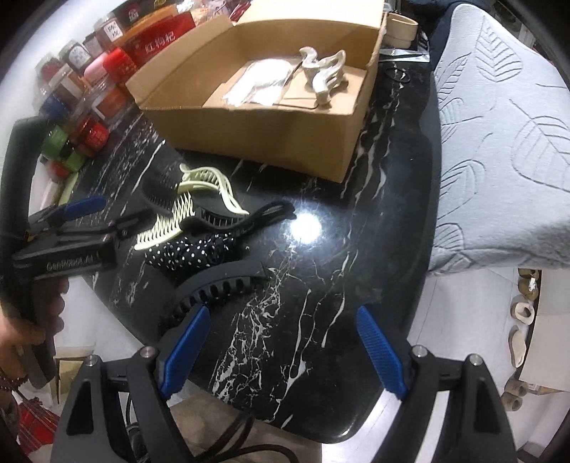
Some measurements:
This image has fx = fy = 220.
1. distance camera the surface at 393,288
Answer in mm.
Around 173 millimeters.
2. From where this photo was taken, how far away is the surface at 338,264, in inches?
Around 7.4 inches.
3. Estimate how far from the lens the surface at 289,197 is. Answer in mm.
Around 211 millimeters.
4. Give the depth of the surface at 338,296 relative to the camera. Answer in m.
Around 0.180 meters.
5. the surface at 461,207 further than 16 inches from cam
Nope.
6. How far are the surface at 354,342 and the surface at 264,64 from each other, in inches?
Around 15.0 inches.
